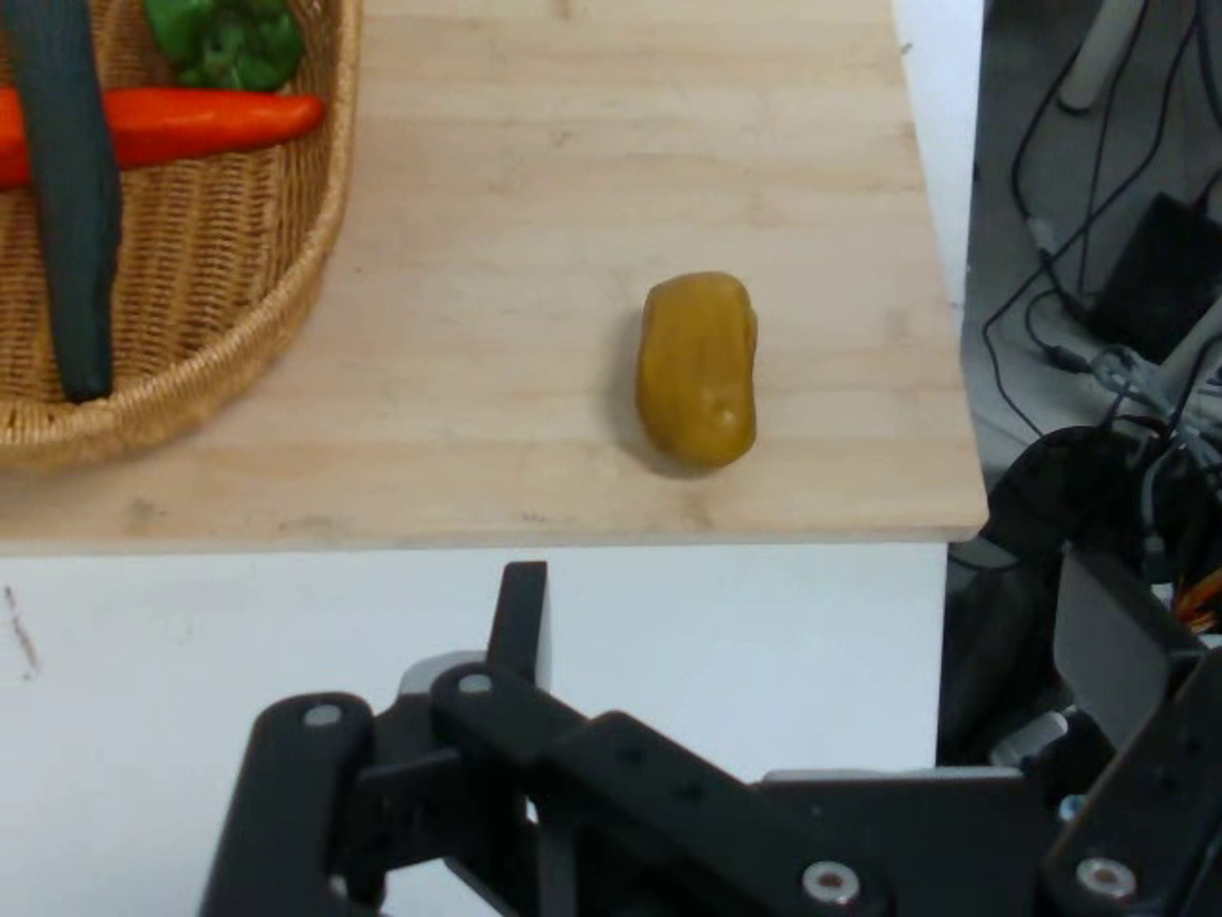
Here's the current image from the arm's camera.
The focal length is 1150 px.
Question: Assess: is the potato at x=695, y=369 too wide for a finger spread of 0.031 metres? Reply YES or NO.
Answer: YES

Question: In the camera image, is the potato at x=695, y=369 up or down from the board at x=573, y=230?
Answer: down

